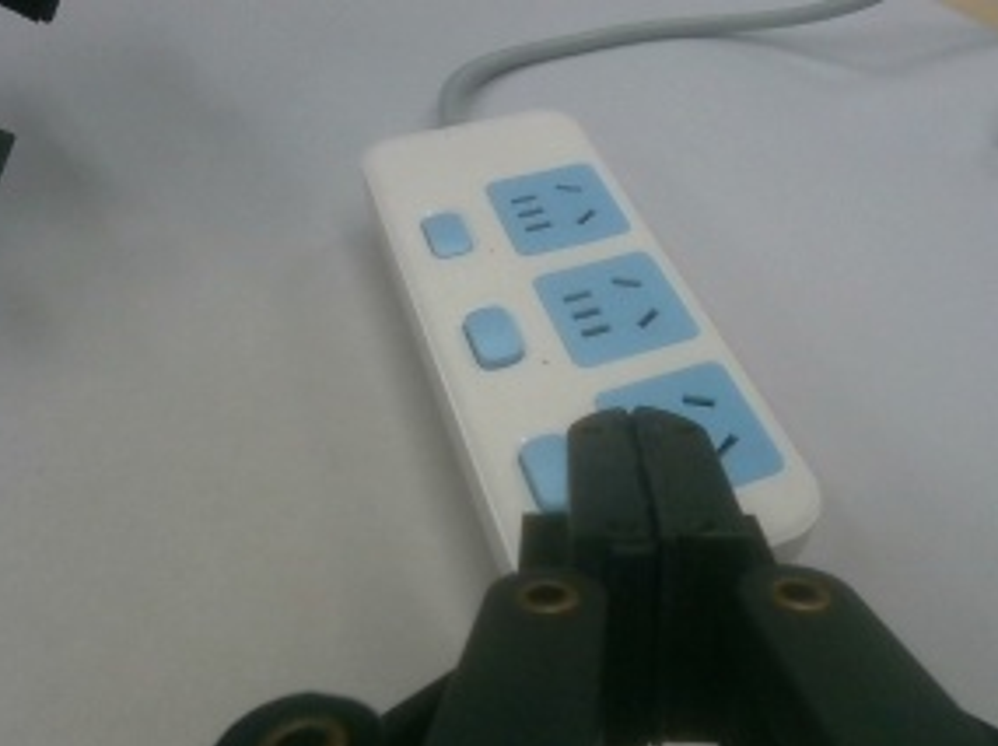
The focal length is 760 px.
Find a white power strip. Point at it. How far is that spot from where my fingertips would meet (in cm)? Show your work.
Where the fingertips would meet: pixel (622, 464), depth ≈ 11.2 cm
White power strip: pixel (562, 323), depth ≈ 19.5 cm
Forward = object depth − fingertip depth = 19.5 − 11.2 = 8.3 cm
Right of the fingertips ≈ -0.9 cm
Down from the fingertips ≈ -3.1 cm
Distance = √(forward² + right² + down²) = √(8.3² + (-0.9)² + (-3.1)²) = 8.9 cm
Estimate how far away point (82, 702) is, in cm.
16.6
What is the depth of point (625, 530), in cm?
8.5
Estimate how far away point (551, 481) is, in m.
0.165
